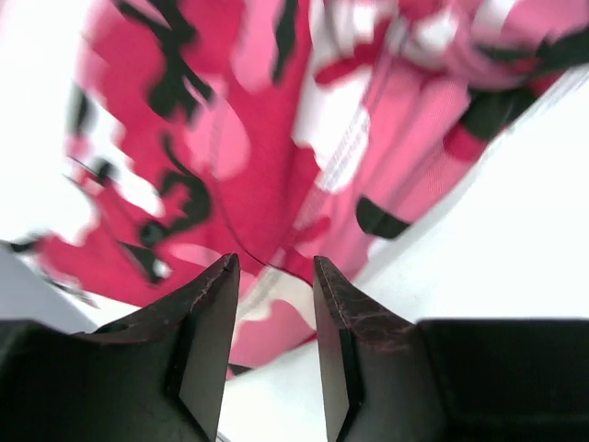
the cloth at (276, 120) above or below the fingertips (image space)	Above.
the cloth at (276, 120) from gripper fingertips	10 cm.
